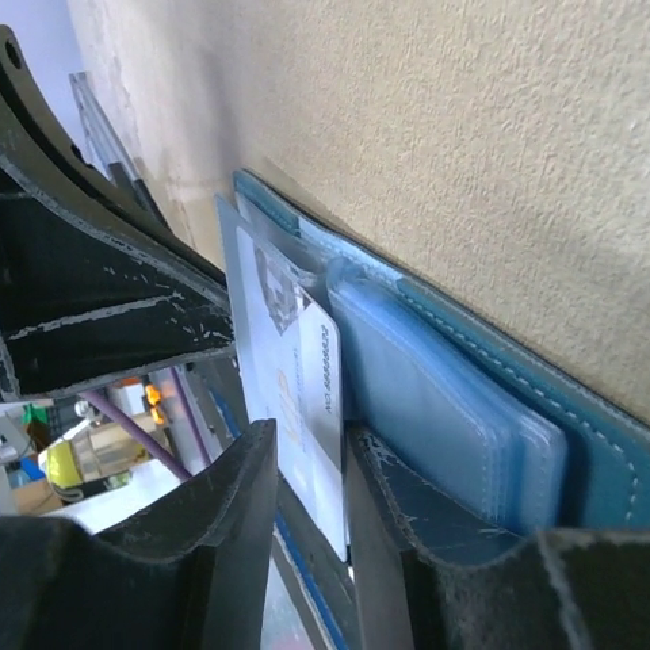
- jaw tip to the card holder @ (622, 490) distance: 86 mm.
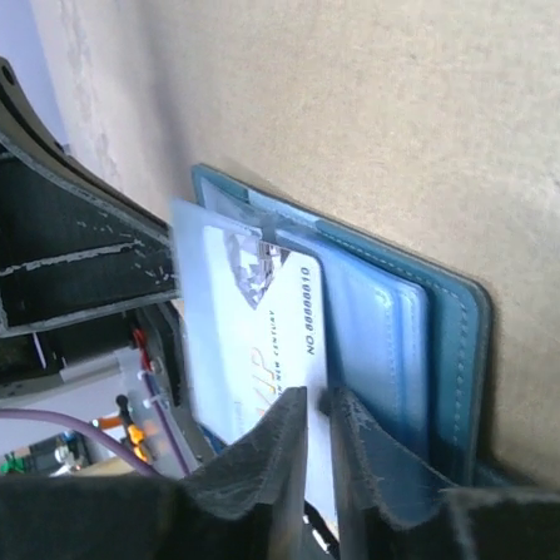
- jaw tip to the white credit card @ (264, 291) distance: 36 mm.
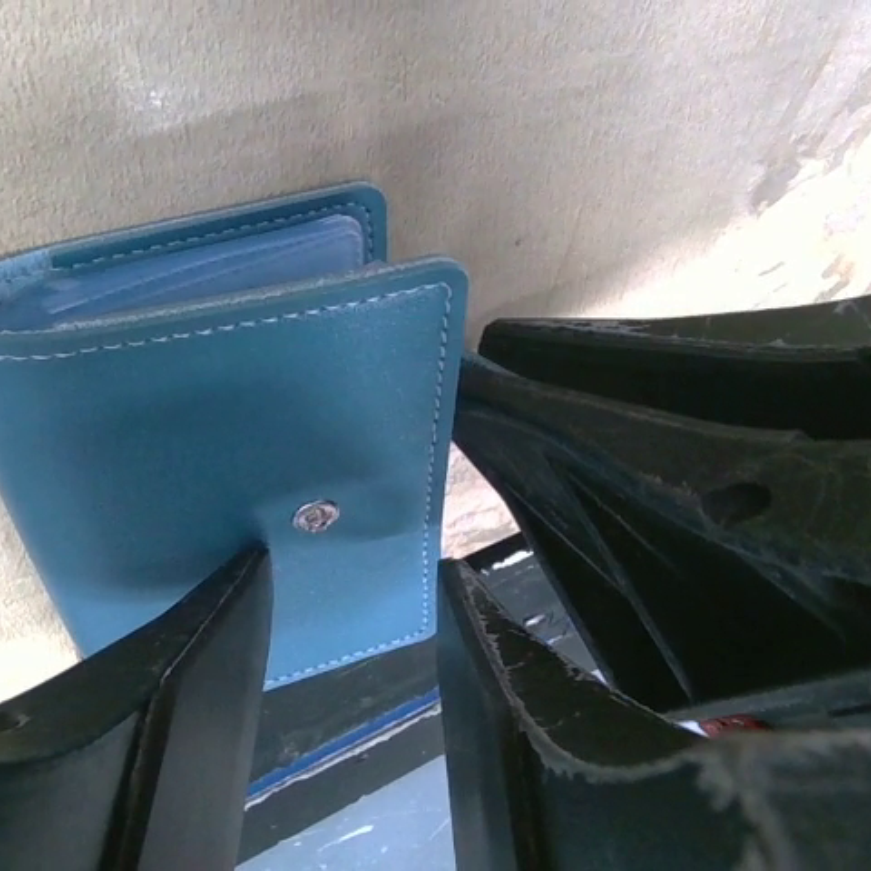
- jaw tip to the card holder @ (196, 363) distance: 55 mm.
